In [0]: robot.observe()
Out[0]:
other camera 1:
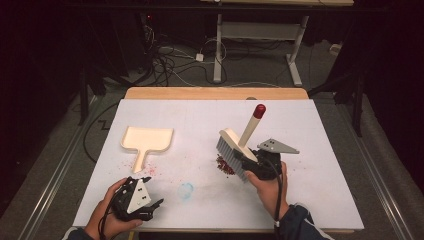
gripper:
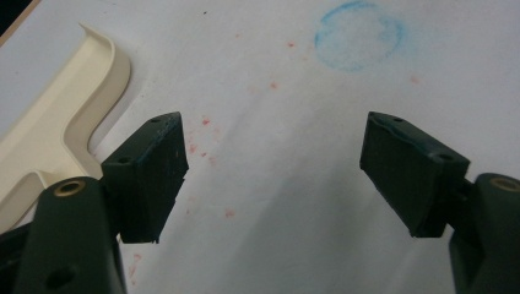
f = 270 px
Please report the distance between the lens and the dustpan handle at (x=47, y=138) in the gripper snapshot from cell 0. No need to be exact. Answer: Roughly 210mm.
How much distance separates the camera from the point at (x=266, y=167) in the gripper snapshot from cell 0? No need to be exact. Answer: Roughly 134mm.
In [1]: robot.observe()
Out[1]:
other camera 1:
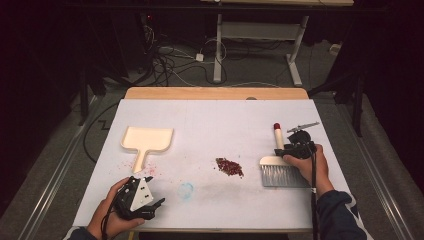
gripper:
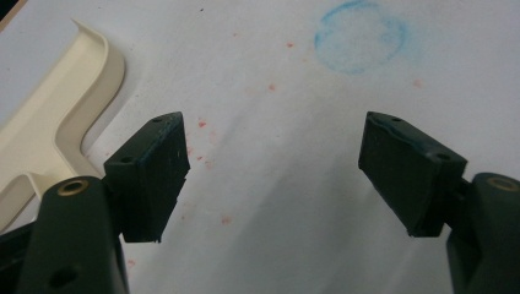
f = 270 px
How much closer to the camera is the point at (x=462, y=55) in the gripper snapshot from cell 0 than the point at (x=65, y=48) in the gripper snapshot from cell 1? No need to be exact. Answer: 123mm.
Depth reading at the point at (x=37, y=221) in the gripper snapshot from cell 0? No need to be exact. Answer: Roughly 60mm.
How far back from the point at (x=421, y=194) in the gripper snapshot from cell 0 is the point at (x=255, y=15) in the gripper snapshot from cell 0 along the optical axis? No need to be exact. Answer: Roughly 106mm.
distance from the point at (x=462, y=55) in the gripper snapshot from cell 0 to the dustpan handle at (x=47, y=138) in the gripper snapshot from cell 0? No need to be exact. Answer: Roughly 280mm.
